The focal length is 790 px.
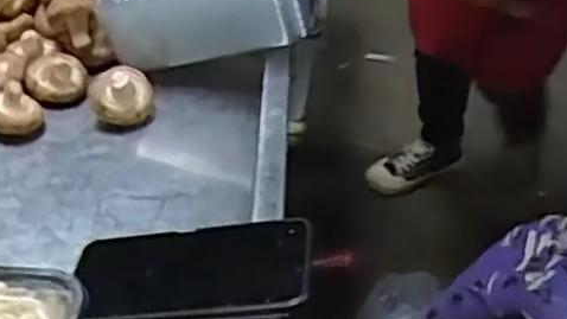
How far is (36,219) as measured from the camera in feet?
1.891

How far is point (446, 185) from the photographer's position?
172.5 cm

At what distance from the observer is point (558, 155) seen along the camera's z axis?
5.883 ft

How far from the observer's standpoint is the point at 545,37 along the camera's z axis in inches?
58.49

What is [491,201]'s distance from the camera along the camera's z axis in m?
1.715

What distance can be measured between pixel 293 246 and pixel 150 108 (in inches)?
9.30

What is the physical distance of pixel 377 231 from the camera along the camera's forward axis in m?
1.622

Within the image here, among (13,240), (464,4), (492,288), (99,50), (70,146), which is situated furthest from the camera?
(464,4)

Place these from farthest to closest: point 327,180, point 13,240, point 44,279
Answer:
point 327,180 > point 13,240 > point 44,279

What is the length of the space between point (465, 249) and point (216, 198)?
110.3 cm

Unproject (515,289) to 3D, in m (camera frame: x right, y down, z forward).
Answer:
(0.071, 0.040, 0.244)

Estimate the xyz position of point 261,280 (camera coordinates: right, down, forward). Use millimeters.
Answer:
(-14, 76, 490)

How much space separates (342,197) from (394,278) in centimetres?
23.8

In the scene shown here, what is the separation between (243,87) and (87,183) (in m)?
0.193

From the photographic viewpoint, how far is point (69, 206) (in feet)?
1.937

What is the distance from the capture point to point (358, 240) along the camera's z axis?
5.298ft

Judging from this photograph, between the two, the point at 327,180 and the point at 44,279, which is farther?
the point at 327,180

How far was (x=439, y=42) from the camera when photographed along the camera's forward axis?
150.6 centimetres

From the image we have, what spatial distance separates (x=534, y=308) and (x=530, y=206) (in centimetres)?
156.3

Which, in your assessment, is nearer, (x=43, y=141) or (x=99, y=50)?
(x=43, y=141)

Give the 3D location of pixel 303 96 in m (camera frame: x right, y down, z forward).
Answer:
(0.045, -0.147, 1.844)

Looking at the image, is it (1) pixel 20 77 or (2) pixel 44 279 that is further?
(1) pixel 20 77

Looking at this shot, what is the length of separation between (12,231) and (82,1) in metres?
0.238
